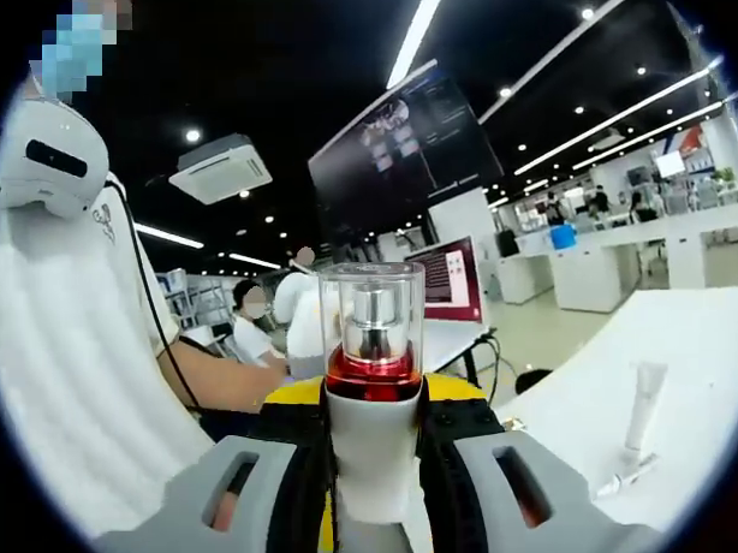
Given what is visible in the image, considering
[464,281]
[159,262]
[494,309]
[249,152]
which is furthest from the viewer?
[159,262]

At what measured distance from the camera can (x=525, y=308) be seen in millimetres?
2999

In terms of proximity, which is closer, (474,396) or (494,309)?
(474,396)

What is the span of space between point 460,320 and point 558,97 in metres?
3.752

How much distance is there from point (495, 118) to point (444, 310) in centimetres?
346.4

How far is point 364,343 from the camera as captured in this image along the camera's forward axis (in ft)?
0.276

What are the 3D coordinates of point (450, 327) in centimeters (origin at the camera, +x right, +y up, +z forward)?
(22.4, -14.3, 67.1)

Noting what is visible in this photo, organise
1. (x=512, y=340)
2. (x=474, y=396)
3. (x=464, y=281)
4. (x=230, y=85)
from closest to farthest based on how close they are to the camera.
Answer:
(x=474, y=396)
(x=464, y=281)
(x=230, y=85)
(x=512, y=340)

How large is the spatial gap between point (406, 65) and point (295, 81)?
37.76 inches

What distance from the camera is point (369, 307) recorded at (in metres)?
0.084

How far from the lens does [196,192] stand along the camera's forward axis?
2.283 metres

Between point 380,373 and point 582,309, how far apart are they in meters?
3.125

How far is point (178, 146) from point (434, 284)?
9.018 feet

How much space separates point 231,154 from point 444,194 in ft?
7.180

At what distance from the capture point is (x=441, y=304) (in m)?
0.719

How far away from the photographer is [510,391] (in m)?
1.514

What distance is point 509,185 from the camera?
436.4 centimetres

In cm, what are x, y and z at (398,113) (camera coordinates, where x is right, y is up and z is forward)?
(7.5, 42.2, 56.1)

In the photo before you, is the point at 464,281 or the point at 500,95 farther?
the point at 500,95

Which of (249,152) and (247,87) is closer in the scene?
(247,87)

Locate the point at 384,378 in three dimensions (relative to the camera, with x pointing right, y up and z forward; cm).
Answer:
(0.5, -3.5, 8.3)

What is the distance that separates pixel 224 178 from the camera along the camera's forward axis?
2250mm

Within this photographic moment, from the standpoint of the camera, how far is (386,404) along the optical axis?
8.1 cm
